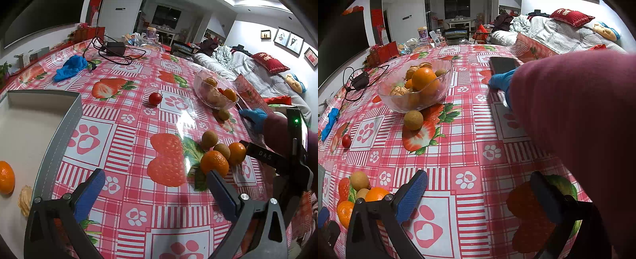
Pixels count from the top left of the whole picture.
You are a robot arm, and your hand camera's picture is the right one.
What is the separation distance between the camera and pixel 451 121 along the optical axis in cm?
15.2

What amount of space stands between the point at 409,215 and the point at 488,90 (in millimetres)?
198

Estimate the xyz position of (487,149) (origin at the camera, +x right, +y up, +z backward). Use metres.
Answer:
(0.010, -0.015, -0.130)

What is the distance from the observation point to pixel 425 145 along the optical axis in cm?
13.1

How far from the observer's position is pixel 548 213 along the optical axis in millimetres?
65

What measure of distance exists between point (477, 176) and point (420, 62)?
0.218 m

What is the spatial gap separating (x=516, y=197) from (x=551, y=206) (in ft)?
0.132

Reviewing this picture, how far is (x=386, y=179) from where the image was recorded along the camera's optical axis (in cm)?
10.3

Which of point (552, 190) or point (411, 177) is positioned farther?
point (411, 177)

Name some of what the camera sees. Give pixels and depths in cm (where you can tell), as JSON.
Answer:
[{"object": "maroon sleeve", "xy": [576, 123]}, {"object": "black phone", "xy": [503, 64], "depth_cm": 24.9}]

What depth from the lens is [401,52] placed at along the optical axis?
0.629 metres

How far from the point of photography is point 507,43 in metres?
1.265

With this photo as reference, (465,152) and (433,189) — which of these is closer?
(433,189)

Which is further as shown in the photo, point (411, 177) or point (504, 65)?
point (504, 65)

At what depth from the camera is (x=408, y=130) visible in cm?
14.4

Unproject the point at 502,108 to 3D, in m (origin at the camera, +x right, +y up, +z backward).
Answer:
(0.034, 0.038, -0.168)

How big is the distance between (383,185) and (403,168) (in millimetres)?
35

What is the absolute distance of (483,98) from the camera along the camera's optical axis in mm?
181
